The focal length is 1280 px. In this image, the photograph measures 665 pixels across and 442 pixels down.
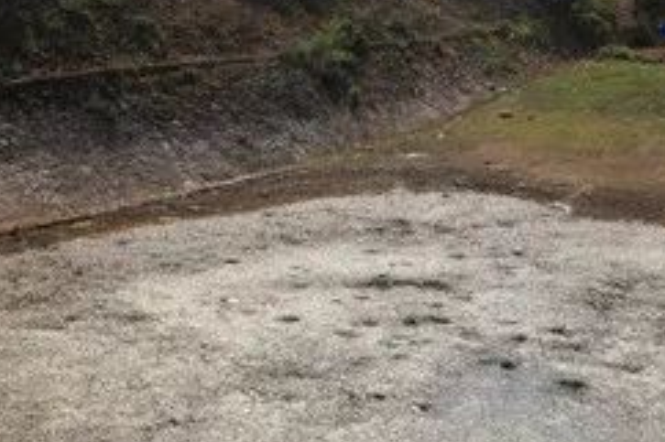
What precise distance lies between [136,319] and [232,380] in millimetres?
3249

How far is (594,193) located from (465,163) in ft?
15.0

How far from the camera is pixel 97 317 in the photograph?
21.9 metres

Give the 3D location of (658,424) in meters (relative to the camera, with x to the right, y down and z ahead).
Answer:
(4.43, 2.77, 17.28)

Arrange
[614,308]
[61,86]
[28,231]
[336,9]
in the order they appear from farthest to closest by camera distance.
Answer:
1. [336,9]
2. [61,86]
3. [28,231]
4. [614,308]

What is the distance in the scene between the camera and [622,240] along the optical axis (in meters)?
26.8

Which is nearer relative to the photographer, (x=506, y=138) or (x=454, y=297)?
(x=454, y=297)

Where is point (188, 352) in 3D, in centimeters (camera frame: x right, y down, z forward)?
(-219, 201, 2028)

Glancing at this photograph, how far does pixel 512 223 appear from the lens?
28199 mm

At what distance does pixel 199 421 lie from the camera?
17746 millimetres

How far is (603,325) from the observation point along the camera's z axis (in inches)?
841

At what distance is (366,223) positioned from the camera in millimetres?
28208

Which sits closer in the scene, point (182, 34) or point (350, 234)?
point (350, 234)

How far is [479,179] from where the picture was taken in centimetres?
3228

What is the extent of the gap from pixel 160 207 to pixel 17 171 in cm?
320

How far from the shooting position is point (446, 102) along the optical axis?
4259 cm

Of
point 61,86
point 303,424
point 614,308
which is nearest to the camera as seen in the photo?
point 303,424

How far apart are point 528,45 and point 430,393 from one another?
34.7 metres

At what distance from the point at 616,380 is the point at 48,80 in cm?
1817

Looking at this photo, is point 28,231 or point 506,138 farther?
point 506,138

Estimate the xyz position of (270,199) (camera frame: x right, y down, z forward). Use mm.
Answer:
(-1434, -534, 30499)

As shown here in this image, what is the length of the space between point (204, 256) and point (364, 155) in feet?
36.5

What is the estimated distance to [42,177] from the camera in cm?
2946
